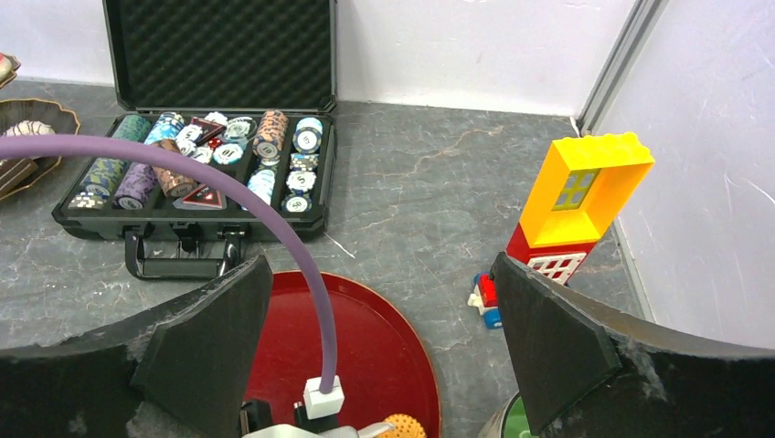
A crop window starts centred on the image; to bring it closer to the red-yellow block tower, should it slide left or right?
right
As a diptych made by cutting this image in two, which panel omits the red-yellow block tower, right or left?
left
